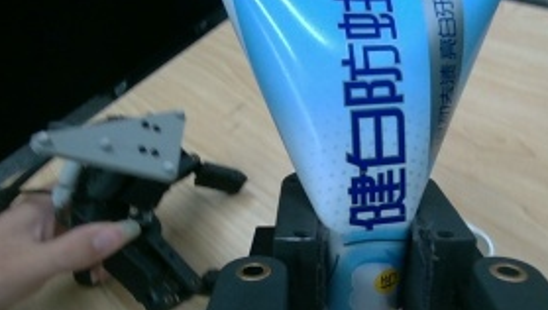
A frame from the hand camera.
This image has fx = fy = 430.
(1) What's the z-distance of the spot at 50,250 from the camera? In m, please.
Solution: 0.264 m
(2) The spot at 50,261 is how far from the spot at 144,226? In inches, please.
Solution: 2.2 in
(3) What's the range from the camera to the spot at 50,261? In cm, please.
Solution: 26.4 cm
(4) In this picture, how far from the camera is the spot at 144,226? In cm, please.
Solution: 28.4 cm
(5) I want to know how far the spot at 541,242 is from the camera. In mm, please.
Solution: 270 mm
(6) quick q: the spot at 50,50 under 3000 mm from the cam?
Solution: Yes
